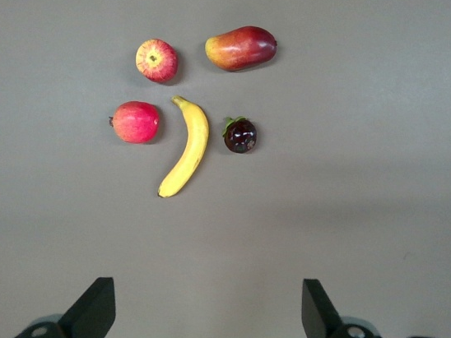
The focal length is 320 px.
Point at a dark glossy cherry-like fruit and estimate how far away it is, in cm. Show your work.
Location: (241, 136)
Endpoints: (239, 118), (239, 153)
Span in the image = 153 − 118 = 35 px
Actual span ≈ 6.1 cm
Distance = focal length × actual span ÷ span in the image = 320 × 6.1 ÷ 35 = 55.8 cm
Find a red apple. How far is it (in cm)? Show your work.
Location: (157, 61)
Endpoints: (138, 51), (177, 70)
Span in the image = √((177 − 138)² + (70 − 51)²) = 43 px
Actual span ≈ 7.0 cm
Distance = focal length × actual span ÷ span in the image = 320 × 7.0 ÷ 43 = 52.1 cm
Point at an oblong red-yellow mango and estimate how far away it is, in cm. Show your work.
Location: (241, 48)
Endpoints: (209, 59), (274, 37)
Span in the image = √((274 − 209)² + (59 − 37)²) = 69 px
Actual span ≈ 11.6 cm
Distance = focal length × actual span ÷ span in the image = 320 × 11.6 ÷ 69 = 53.8 cm
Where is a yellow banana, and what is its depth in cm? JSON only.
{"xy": [195, 145], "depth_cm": 57.5}
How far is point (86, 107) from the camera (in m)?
0.607
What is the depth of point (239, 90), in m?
0.594
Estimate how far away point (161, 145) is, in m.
0.616
